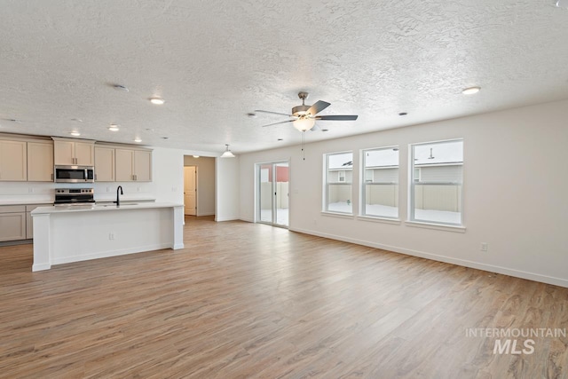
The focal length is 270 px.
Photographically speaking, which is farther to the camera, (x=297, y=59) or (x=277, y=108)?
(x=277, y=108)

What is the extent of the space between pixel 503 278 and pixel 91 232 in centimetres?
670

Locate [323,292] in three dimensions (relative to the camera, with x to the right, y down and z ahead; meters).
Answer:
(0.50, 1.30, 3.40)

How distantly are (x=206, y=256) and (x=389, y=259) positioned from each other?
132 inches

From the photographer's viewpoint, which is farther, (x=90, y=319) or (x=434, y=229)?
(x=434, y=229)

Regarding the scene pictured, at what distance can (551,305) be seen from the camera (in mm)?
3027

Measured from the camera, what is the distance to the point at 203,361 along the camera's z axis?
2.08 metres

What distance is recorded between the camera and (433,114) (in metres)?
4.39

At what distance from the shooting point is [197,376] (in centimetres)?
191

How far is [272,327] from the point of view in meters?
2.57

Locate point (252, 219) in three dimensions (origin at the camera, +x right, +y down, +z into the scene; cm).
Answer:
(-111, 106, 949)

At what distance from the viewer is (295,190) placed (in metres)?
7.79

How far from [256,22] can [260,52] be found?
1.43 ft

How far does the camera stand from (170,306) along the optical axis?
300cm

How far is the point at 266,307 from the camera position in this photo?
2994mm

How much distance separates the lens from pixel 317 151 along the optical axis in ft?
23.4

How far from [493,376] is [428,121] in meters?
4.00

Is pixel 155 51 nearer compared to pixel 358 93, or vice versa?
pixel 155 51

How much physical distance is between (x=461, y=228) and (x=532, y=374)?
114 inches

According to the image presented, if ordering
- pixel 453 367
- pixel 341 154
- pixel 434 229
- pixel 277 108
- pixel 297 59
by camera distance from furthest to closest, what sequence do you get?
pixel 341 154 > pixel 434 229 > pixel 277 108 > pixel 297 59 > pixel 453 367

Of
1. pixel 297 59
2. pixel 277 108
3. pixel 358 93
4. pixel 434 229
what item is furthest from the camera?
pixel 434 229

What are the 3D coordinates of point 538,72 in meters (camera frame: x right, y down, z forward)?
(2.60, -1.20, 2.75)

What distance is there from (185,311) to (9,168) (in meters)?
6.15
